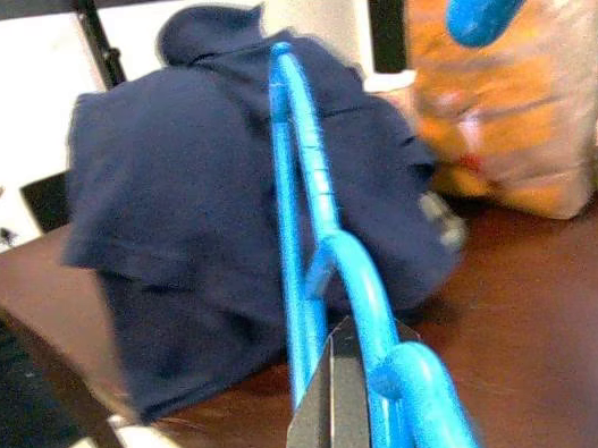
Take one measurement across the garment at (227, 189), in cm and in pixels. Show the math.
Actual size ≈ 27.4 cm
Endpoints: (66, 261), (398, 114)
Size in the image = √((398 - 66)² + (261 - 114)²) = 363 px
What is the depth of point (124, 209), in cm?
30.8
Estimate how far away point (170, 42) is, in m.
0.359
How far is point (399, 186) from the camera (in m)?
0.345
